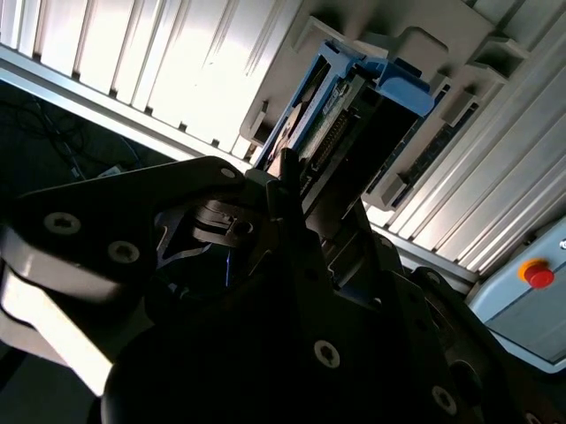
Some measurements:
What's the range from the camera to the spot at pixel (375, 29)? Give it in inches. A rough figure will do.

13

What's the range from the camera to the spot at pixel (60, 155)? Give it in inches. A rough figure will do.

51

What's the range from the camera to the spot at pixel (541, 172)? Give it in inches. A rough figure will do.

16

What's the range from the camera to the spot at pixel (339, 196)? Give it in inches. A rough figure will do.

5

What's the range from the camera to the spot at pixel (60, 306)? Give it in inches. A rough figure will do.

3

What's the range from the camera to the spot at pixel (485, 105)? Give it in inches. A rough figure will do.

15

